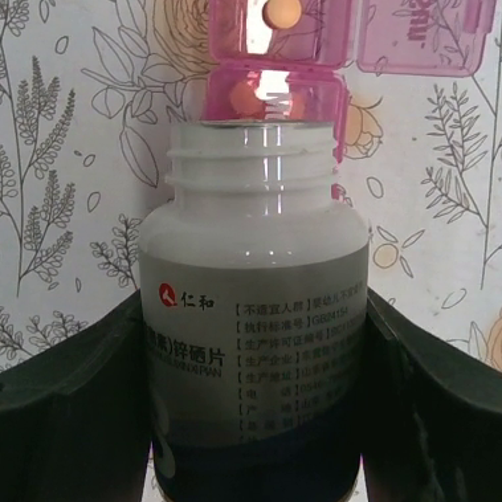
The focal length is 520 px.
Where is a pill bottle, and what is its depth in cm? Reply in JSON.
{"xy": [254, 260], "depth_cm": 9.2}
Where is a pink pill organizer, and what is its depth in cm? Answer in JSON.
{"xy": [423, 20], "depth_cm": 12.2}
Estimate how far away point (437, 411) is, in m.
0.071
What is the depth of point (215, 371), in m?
0.097
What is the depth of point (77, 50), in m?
0.153
